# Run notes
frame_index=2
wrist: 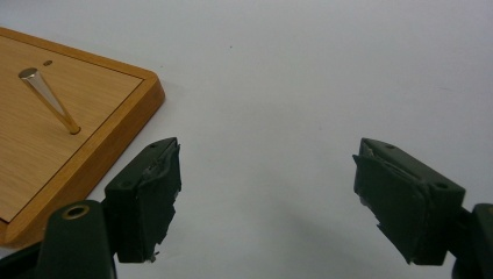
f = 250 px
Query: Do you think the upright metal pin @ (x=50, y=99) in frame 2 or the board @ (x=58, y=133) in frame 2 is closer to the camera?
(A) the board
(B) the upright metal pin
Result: (B)
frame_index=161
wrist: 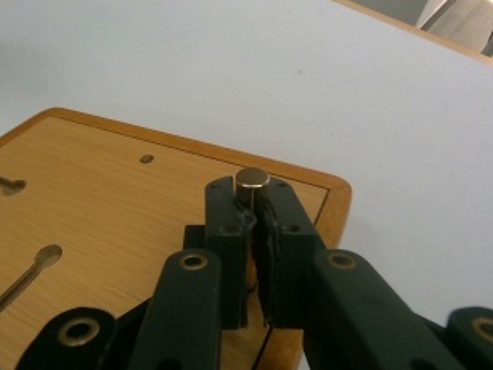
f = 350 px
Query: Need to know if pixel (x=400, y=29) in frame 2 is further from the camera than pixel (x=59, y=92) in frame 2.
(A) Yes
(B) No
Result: (A)
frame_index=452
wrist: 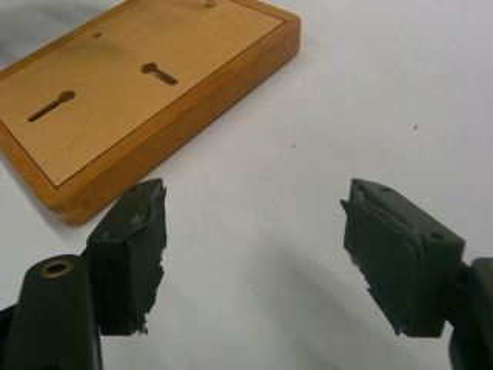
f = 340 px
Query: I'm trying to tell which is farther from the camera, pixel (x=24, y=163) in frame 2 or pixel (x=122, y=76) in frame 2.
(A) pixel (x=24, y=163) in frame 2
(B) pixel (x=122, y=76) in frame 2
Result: (B)
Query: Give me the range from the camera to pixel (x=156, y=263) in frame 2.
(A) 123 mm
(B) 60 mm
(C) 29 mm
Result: (A)
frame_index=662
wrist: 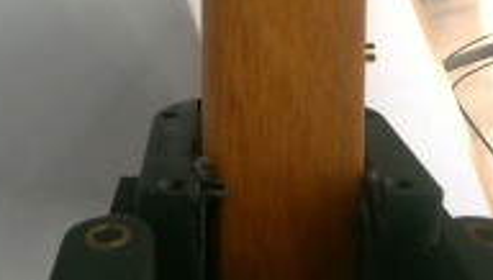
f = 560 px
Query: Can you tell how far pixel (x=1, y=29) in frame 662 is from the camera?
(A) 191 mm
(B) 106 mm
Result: (A)
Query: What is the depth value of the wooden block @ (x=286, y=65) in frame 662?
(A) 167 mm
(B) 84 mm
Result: (B)
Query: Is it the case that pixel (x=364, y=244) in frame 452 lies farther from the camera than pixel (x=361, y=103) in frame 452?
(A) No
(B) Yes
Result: (A)
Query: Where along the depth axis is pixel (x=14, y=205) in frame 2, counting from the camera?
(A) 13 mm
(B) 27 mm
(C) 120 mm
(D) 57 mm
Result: (C)
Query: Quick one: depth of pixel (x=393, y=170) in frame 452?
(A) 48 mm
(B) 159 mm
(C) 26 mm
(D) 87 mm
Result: (B)
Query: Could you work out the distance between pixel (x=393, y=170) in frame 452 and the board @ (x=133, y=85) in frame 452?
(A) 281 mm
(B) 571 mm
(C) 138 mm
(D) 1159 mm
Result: (C)
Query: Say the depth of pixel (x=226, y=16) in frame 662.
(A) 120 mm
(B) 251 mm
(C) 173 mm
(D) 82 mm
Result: (D)
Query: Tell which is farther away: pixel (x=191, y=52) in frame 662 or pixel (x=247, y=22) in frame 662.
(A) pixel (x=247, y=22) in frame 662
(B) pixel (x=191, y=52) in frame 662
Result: (B)
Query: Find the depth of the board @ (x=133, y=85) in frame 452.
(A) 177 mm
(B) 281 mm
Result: (A)
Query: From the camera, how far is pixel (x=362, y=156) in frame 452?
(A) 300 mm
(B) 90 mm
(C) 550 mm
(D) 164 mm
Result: (D)
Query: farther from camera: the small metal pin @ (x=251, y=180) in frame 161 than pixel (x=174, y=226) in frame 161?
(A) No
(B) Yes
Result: (A)
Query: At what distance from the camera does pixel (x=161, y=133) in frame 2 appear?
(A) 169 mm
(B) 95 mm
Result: (A)
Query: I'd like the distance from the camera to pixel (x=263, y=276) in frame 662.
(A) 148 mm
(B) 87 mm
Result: (B)
